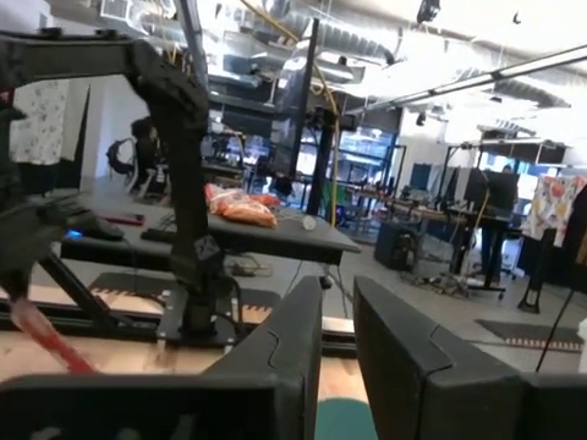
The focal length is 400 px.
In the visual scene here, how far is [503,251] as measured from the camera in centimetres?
476.6

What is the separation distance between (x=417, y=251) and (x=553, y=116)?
2.485 metres

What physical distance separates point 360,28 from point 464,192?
2172 mm

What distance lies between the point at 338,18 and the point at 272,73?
135.7cm

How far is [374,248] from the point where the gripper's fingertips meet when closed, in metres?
5.298

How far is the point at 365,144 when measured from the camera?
5.317m

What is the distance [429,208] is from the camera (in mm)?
4810

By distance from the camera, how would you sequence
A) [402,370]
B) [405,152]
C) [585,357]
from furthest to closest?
[405,152]
[585,357]
[402,370]

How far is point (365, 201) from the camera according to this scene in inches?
213.23

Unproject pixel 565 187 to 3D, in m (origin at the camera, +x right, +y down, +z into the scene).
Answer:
(3.220, -0.383, 4.559)

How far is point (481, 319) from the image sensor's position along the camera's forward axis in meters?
3.602

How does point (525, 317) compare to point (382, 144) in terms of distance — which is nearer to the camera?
point (525, 317)

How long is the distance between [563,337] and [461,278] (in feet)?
4.006

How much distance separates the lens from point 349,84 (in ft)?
16.418

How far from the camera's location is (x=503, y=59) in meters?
4.431

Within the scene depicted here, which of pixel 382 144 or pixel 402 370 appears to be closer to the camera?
pixel 402 370

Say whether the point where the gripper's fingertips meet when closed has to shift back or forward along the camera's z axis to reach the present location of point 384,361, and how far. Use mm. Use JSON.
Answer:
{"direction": "back", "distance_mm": 33}

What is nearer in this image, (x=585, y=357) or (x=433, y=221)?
(x=585, y=357)

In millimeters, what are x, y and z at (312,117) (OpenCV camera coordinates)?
(60, -314, 1218)

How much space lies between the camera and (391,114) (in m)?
5.259

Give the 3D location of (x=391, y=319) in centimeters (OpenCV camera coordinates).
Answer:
(1.9, 1.9, 7.6)

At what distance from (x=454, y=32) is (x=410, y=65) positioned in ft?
2.068

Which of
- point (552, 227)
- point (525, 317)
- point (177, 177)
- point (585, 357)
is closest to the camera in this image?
point (177, 177)

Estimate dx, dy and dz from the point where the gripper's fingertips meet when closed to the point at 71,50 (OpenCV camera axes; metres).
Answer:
(-0.247, -0.198, 0.311)

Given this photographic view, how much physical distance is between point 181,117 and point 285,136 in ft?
1.854

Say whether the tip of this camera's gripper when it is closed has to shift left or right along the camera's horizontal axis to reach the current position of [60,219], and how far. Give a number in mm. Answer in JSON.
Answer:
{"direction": "left", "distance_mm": 254}

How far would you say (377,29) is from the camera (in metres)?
4.328
